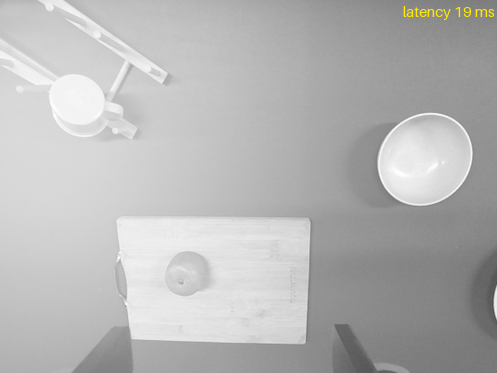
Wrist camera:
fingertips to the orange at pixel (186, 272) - 40 cm.
